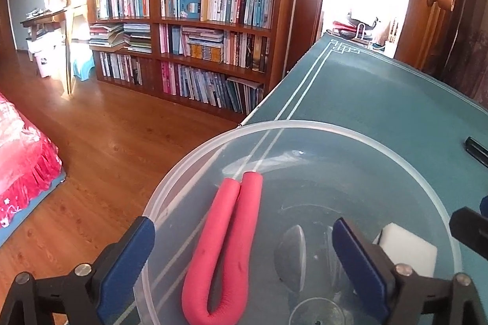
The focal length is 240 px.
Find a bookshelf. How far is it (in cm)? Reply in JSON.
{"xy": [189, 22], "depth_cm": 120.8}
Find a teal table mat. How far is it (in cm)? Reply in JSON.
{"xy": [385, 96], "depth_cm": 33.3}
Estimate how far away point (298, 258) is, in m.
0.15
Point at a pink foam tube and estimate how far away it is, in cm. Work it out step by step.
Location: (226, 254)
Edges: (195, 248), (250, 256)
Size in the image = √((250 - 195)² + (256 - 248)²) = 56 px
Real size ≈ 3.4 cm
Depth = focal length · real size / size in the image = 240 · 3.4 / 56 = 14.6 cm
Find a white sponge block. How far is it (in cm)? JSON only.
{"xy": [411, 248], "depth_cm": 12.6}
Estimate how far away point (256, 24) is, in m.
1.11
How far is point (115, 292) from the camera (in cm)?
6.4
